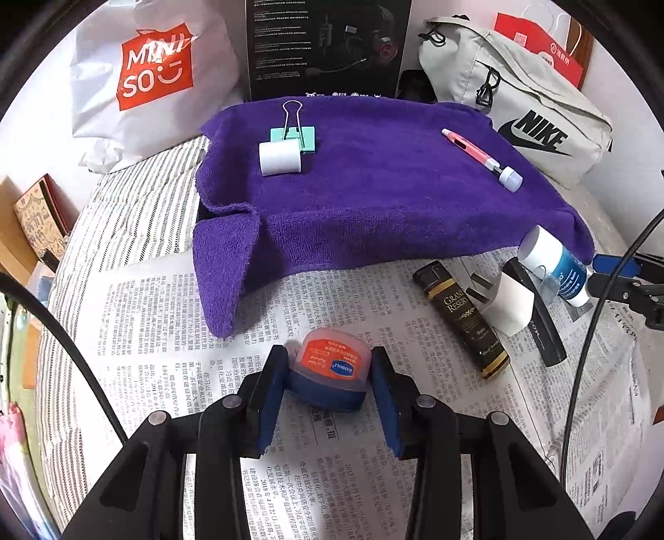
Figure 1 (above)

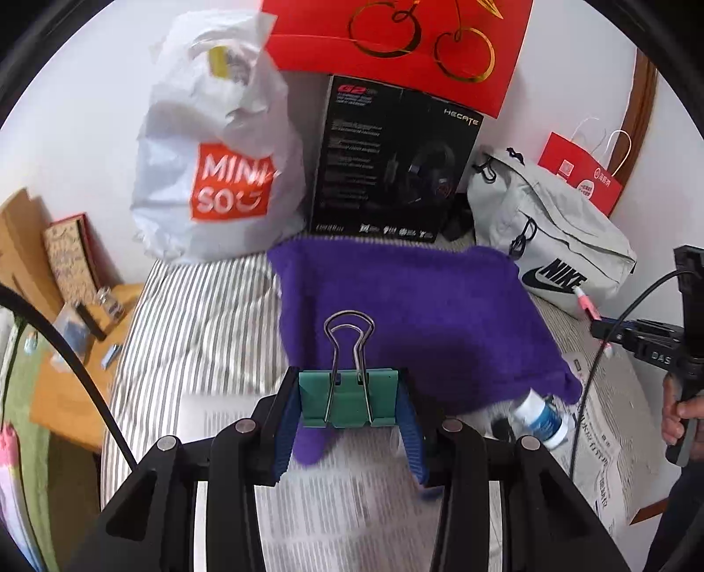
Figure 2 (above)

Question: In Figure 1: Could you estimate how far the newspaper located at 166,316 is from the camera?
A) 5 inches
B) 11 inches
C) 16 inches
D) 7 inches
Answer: A) 5 inches

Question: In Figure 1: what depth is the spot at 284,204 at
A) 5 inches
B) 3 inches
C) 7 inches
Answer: C) 7 inches

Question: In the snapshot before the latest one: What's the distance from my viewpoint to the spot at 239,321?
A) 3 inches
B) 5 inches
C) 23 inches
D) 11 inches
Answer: B) 5 inches

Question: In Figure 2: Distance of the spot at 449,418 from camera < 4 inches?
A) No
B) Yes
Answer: B) Yes

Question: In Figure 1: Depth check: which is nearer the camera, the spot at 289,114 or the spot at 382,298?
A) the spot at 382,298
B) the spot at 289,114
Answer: A) the spot at 382,298

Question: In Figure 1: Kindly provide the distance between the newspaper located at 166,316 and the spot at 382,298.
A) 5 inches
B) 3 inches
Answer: A) 5 inches

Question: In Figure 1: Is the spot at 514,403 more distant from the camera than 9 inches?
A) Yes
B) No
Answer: B) No

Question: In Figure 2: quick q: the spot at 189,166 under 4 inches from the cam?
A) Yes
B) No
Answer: B) No

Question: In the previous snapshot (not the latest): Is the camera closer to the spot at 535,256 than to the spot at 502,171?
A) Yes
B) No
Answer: A) Yes

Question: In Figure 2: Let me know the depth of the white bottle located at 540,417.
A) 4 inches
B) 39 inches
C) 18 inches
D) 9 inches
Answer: D) 9 inches

